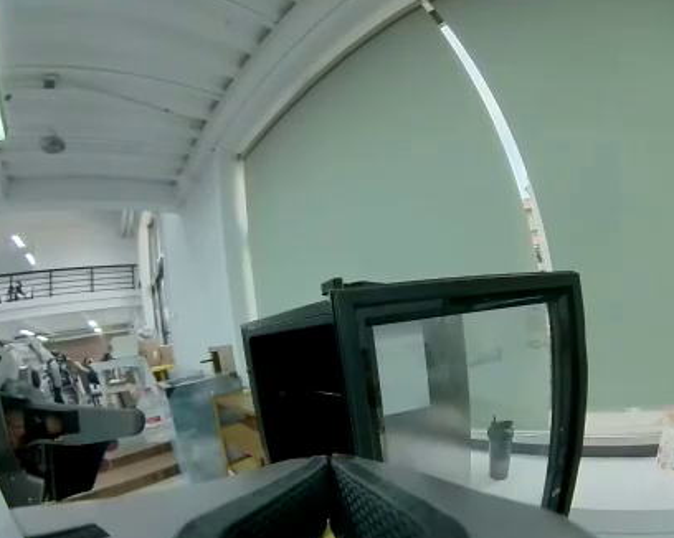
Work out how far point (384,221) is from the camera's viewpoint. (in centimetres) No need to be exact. 116 centimetres
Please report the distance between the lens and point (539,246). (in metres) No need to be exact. 0.73 metres
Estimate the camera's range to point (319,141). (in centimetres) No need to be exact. 150 centimetres
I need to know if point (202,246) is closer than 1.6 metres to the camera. no
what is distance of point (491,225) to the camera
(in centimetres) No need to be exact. 85 centimetres
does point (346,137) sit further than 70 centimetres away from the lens yes
